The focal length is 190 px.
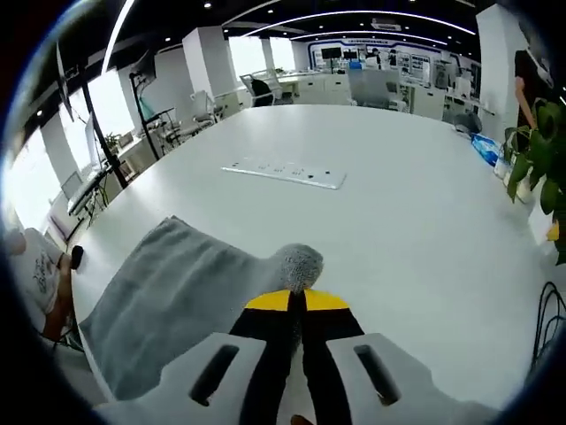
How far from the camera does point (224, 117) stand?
350.9 cm

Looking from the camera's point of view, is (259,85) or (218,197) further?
(259,85)

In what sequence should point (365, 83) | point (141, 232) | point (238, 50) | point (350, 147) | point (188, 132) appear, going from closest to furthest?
1. point (141, 232)
2. point (350, 147)
3. point (365, 83)
4. point (188, 132)
5. point (238, 50)

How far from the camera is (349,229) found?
0.24 m

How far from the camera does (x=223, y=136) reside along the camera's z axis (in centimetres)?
63.8

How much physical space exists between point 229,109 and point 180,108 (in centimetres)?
140.0

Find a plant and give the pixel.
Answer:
[541, 150]

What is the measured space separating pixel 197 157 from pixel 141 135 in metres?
2.29

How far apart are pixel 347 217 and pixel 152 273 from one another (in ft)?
1.05

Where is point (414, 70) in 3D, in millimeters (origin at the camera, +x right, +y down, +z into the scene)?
(3453, -3860, 3364)

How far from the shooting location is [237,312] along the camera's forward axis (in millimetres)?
177

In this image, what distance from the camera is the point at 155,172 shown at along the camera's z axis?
542 mm

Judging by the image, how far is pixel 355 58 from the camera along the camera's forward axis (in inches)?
158.63

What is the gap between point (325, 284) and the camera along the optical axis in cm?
19.2

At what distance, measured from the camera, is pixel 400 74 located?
155.1 centimetres

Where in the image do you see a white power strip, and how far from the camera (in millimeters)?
[283, 173], 371 millimeters

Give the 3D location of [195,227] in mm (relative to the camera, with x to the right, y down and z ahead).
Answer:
(-170, 36, 292)

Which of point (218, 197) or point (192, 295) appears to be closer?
point (192, 295)

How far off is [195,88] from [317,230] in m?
4.88
